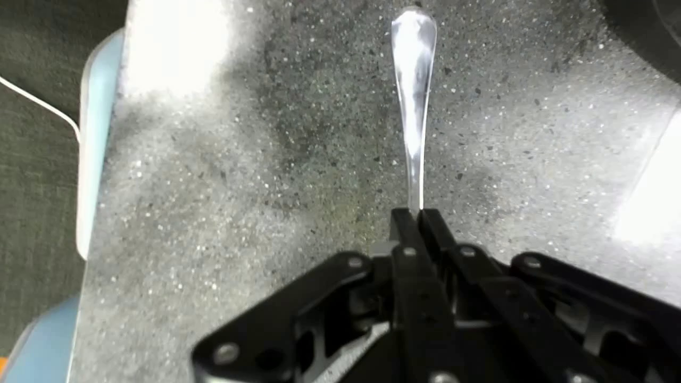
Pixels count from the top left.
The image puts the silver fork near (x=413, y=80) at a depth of 0.18 m.
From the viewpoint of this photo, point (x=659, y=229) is 0.34 m away.
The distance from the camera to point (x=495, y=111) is 0.28 m.
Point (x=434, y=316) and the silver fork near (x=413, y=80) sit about 0.12 m from each other.
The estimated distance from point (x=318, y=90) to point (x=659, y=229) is 0.33 m.
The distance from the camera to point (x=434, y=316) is 0.09 m.
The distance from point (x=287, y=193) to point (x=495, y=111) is 0.16 m.
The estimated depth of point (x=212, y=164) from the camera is 0.25 m.
